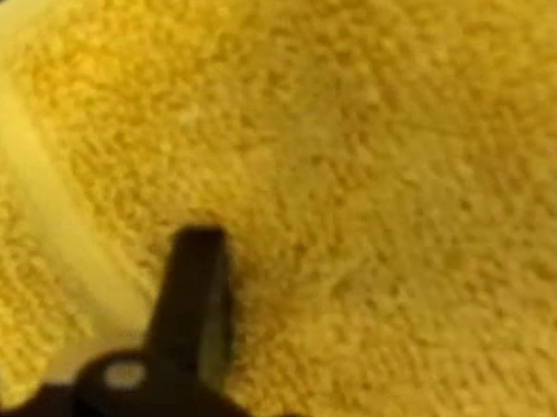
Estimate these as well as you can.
Does this frame include the towel? (yes/no)
yes

Checking: how far is the point at x=160, y=190 from my camera right now?
Maybe 154 mm.

How far away from the viewer does the point at x=123, y=214 sit?
Looks like 156 mm.

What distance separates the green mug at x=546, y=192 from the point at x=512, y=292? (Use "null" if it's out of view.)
null

